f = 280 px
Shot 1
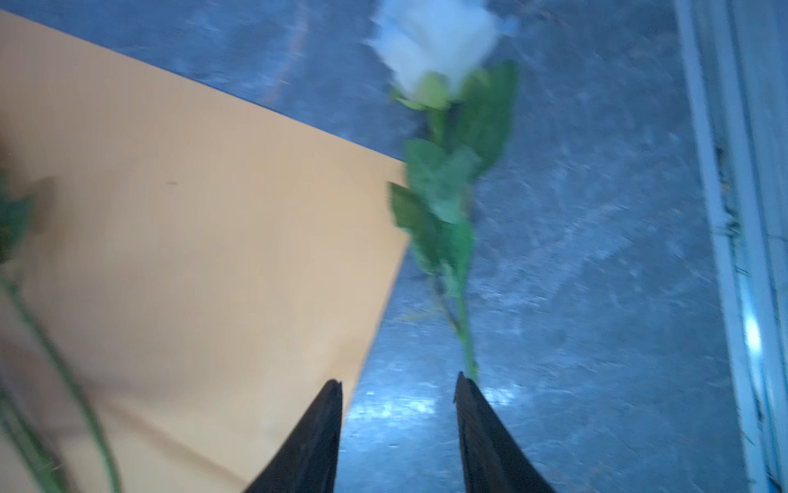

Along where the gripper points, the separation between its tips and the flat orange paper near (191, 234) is 14.0cm.
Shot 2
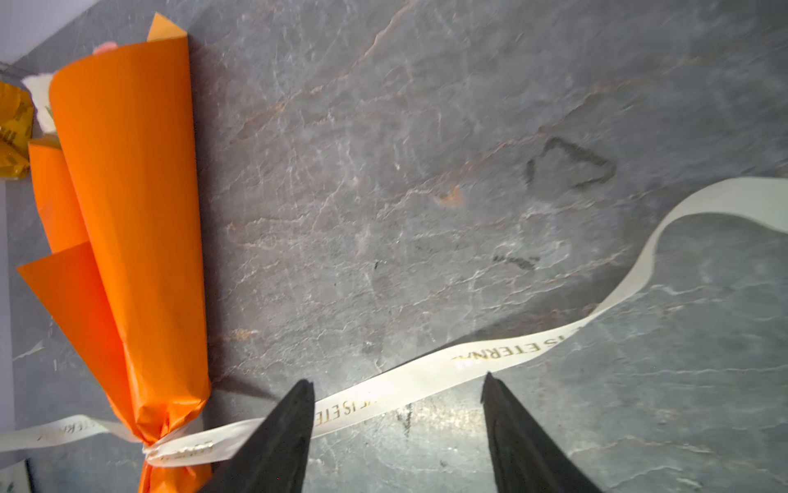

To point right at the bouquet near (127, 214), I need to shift 21.5cm left and 0.3cm up.
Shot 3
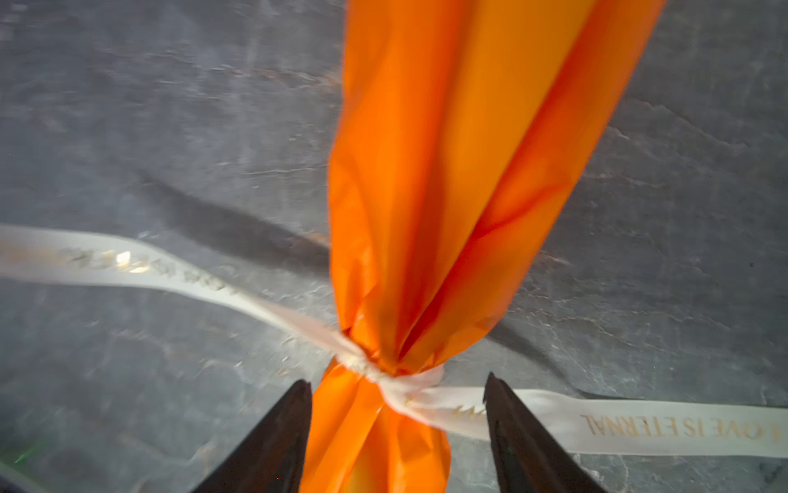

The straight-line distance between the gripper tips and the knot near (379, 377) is 3.5cm.
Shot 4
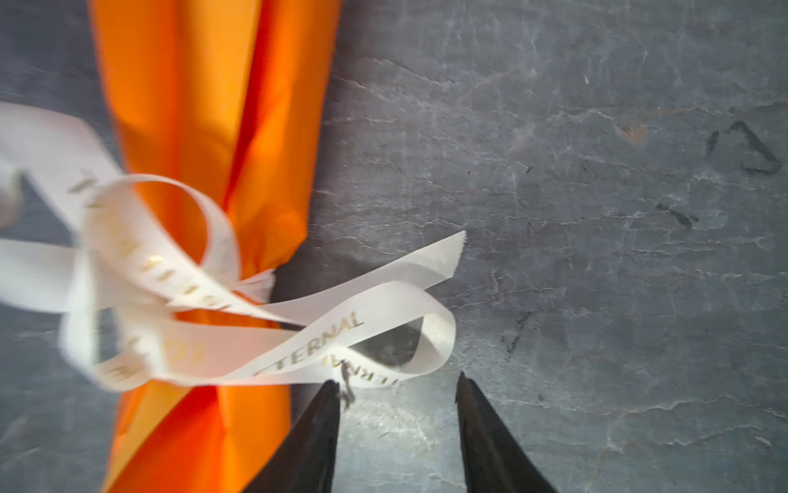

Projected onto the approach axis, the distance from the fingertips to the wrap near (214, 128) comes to 8.3cm.
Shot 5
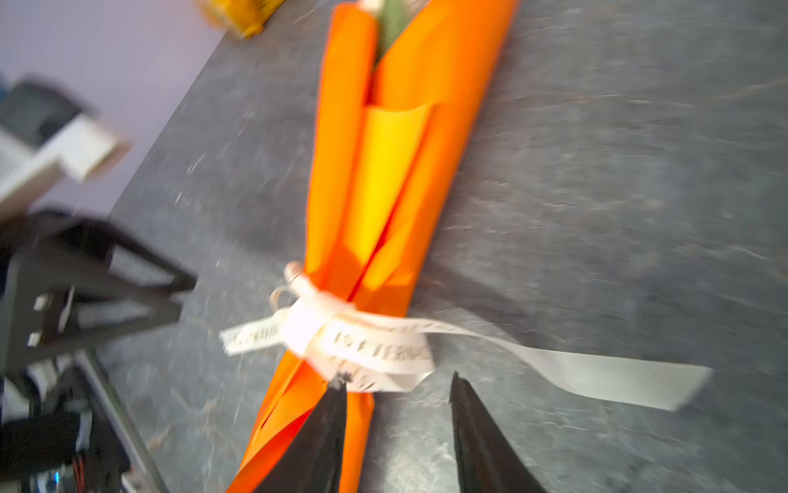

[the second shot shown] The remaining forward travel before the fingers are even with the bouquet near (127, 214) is 14.8cm.
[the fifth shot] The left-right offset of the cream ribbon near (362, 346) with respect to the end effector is 2.0cm left.
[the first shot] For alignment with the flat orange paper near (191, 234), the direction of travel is left.
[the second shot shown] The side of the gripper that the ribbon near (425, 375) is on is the right.
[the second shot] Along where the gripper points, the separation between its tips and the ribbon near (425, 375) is 8.0cm.
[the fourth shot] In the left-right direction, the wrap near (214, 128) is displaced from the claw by 8.9cm left.
